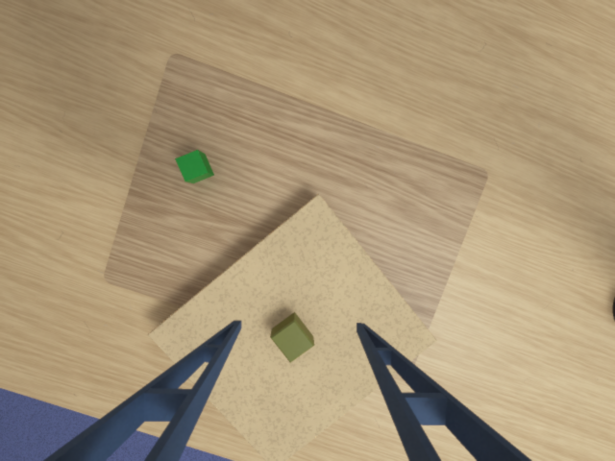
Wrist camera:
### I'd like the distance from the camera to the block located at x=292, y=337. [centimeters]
23.8 cm

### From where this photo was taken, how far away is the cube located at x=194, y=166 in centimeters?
24.3 cm

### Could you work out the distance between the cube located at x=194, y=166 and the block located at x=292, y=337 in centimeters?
17.2 cm

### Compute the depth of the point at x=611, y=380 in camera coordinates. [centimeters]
30.4 cm

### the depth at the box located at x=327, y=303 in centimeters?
25.7 cm

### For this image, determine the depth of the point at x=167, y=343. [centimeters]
25.4 cm

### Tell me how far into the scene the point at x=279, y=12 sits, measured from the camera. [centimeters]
25.7 cm

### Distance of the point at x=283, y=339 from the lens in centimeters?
23.8 cm

